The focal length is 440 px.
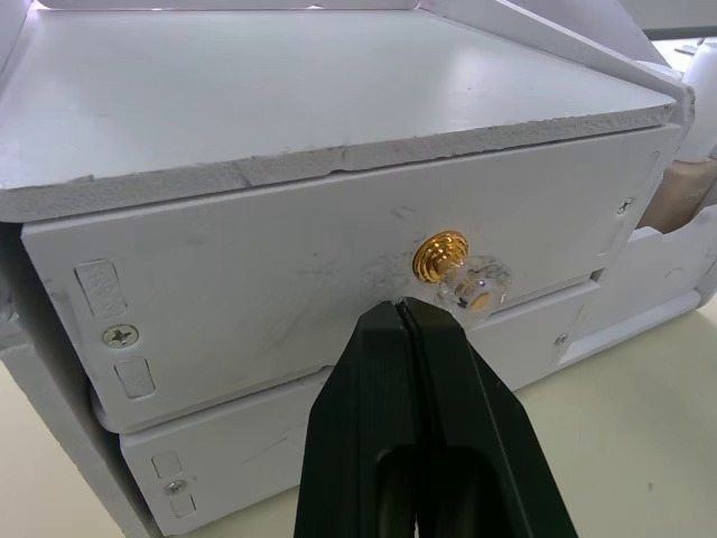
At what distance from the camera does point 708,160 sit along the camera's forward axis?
0.18 m

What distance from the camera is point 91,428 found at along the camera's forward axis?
0.09m

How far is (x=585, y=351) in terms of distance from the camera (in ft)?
0.59

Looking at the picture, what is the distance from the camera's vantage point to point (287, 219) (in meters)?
0.07

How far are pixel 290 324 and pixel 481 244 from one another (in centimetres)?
4.5

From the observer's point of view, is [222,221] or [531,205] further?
[531,205]

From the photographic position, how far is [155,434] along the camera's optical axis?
0.307 feet

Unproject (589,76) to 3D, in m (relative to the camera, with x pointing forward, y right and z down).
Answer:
(0.122, 0.065, -0.053)

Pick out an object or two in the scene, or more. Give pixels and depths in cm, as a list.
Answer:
- top drawer (336, 280): 8.7 cm

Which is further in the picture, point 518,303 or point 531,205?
point 518,303

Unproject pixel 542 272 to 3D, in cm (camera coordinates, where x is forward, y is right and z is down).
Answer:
(12.1, 5.1, 0.1)

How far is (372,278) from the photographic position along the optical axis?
0.09m

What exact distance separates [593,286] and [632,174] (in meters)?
0.04

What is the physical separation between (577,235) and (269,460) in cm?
10.2

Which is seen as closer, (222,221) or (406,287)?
(222,221)

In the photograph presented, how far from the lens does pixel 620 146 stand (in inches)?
4.17

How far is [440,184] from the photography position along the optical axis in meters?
0.08

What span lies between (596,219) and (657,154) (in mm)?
22
